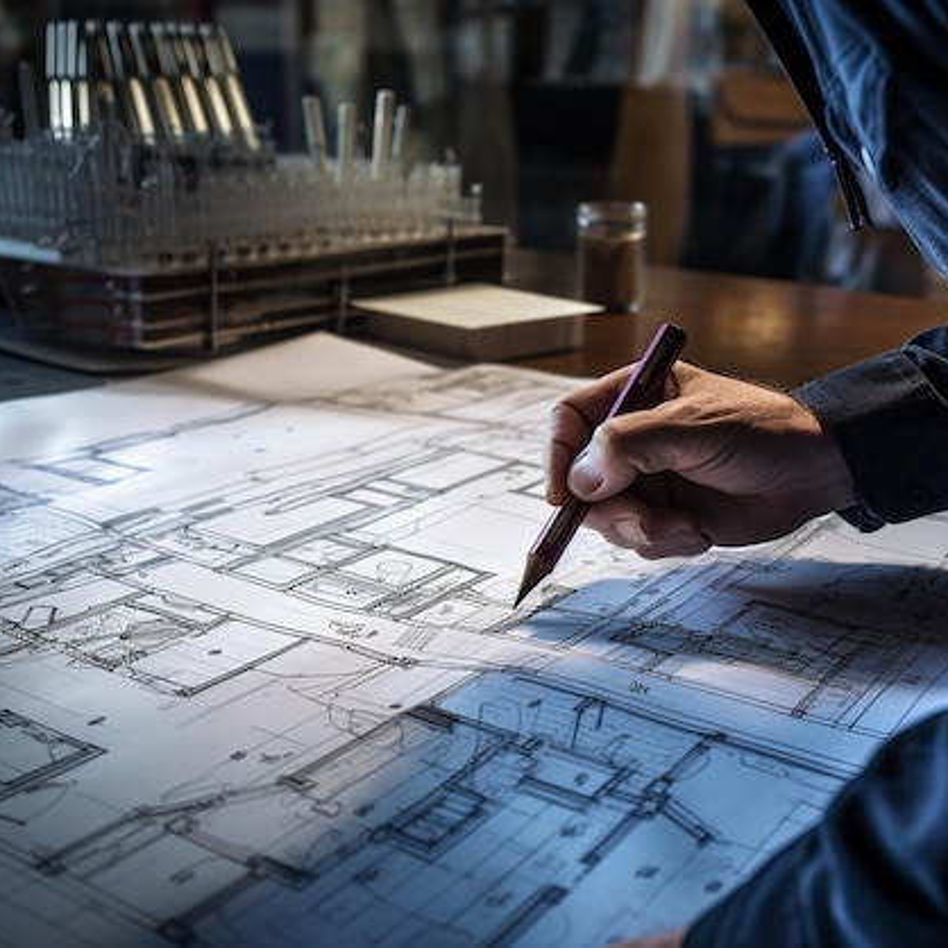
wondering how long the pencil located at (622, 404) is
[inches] 5.6 inches
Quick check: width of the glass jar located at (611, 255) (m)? 0.046 metres
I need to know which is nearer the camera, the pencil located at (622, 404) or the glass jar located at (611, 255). the pencil
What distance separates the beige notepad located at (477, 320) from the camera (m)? 1.153 metres
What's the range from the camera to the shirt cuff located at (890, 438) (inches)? 32.9 inches
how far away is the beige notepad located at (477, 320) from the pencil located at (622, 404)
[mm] 351 millimetres
